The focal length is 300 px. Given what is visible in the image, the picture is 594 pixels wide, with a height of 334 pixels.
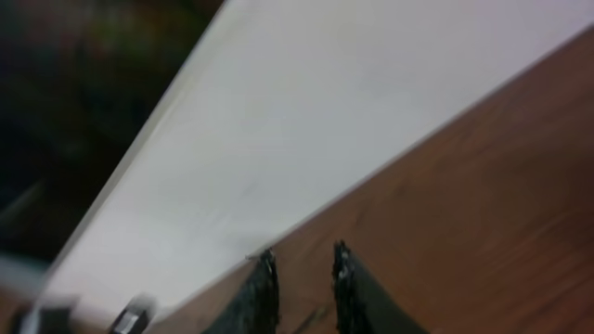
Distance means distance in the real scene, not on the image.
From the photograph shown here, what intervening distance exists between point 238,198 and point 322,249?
20.6 centimetres

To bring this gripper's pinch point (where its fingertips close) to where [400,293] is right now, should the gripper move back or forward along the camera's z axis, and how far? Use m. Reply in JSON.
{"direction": "forward", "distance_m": 0.290}

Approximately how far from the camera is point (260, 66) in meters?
0.468

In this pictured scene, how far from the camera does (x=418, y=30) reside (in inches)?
16.65

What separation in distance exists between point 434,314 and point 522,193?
17.1 centimetres

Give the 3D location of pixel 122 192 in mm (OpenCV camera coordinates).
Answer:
(-371, 59, 648)

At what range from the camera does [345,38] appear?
436 mm

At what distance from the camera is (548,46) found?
0.424 metres

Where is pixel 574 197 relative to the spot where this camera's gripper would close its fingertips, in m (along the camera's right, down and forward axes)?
(0.283, -0.003, 0.206)

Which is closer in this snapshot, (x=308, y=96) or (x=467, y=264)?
(x=467, y=264)

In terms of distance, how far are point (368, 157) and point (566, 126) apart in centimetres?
27.7

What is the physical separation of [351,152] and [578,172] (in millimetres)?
310

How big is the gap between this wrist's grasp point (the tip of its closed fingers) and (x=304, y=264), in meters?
0.507

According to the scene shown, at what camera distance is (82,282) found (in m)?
0.875

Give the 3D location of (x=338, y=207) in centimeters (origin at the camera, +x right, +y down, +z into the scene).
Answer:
(8.9, 8.4, 60.7)

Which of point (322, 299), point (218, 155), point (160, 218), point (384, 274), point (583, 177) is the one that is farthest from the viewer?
point (160, 218)

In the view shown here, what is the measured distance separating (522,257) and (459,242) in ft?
0.223

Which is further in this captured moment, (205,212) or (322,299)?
(205,212)

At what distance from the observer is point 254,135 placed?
54.4 cm

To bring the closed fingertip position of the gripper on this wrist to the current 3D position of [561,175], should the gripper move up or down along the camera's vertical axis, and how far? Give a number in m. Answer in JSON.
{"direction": "up", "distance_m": 0.024}

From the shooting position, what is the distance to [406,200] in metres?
0.477

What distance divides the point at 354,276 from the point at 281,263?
588 mm

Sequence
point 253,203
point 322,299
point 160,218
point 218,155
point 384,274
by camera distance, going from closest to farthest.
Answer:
point 384,274 → point 322,299 → point 218,155 → point 253,203 → point 160,218

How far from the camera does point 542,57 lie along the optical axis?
0.434 m

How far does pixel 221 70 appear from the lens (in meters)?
0.477

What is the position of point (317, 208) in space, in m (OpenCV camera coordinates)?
(0.050, 0.091, 0.637)

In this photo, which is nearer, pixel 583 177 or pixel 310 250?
pixel 583 177
